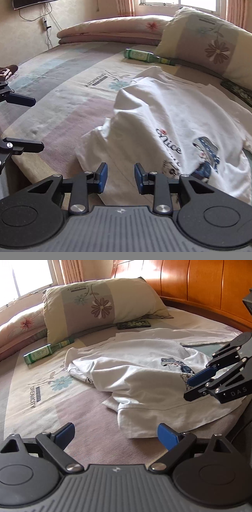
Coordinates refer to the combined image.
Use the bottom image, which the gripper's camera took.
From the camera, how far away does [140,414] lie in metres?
0.253

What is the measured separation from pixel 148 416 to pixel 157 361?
20.5cm

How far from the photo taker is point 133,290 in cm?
64.7

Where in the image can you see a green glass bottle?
(46, 352)

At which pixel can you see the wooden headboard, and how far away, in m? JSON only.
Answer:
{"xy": [205, 281], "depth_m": 0.610}

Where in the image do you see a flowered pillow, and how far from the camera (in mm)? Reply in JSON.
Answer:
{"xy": [98, 305], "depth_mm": 600}

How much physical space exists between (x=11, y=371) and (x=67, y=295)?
457mm

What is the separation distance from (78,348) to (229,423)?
559 mm

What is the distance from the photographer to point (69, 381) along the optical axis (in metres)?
0.401

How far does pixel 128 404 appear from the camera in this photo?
0.843ft

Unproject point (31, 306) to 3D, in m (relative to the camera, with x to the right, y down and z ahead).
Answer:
(-1.494, -1.315, 1.700)

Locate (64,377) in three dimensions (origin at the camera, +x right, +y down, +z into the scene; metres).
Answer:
(-0.188, -0.027, 0.420)

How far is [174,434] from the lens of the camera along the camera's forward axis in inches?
4.25

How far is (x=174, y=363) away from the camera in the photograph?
0.380 metres

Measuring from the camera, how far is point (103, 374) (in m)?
0.308

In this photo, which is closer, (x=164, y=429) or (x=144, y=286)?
(x=164, y=429)

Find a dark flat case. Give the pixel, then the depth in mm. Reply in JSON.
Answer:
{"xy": [134, 324], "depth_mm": 658}

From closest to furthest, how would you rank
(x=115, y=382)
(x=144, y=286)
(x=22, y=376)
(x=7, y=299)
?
1. (x=115, y=382)
2. (x=22, y=376)
3. (x=144, y=286)
4. (x=7, y=299)

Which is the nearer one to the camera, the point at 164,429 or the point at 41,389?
the point at 164,429

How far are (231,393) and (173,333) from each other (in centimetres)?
44.3

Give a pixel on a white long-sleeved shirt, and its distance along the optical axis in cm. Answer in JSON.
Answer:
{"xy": [143, 376], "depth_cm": 28.3}

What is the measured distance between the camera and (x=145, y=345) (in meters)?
0.481
